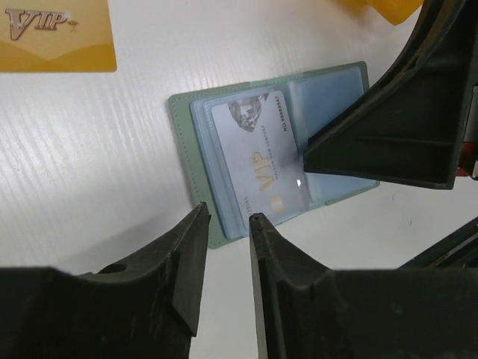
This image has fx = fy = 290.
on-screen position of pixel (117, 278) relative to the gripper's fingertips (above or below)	below
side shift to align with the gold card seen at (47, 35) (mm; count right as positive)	-100
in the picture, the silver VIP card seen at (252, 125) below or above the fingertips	above
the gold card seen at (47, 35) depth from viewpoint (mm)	159
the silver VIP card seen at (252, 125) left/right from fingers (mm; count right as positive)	15
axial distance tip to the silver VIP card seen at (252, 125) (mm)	84
